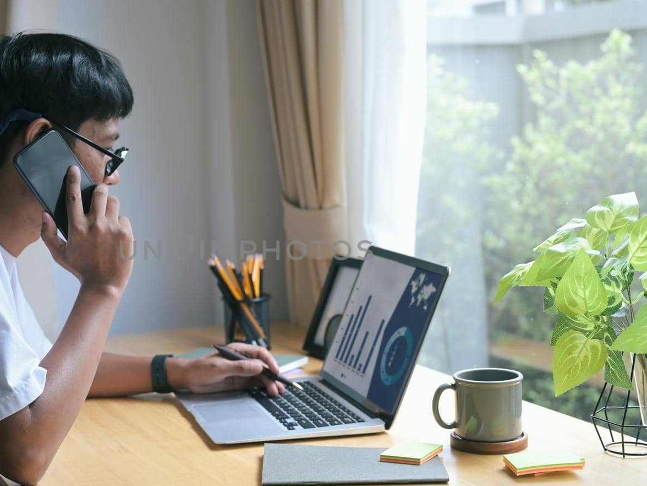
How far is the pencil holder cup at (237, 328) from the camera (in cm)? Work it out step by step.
Opposite edges: (267, 295), (268, 347)
Actual span ≈ 11.9 cm
Span in the image = √((268 − 267)² + (347 − 295)²) = 52 px
Focal length ≈ 770 px
Distance from the camera = focal length × actual span / span in the image = 770 × 11.9 / 52 = 176.2 cm
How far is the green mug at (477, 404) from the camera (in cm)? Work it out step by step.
Opposite edges: (431, 404), (522, 404)
Actual span ≈ 12.1 cm
Span in the image = 522 − 431 = 91 px
Distance from the camera = focal length × actual span / span in the image = 770 × 12.1 / 91 = 102.4 cm
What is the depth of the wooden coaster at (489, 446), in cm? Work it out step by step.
Opposite edges: (449, 443), (528, 444)
Actual span ≈ 10.5 cm
Span in the image = √((528 − 449)² + (444 − 443)²) = 79 px
Distance from the camera = focal length × actual span / span in the image = 770 × 10.5 / 79 = 102.3 cm
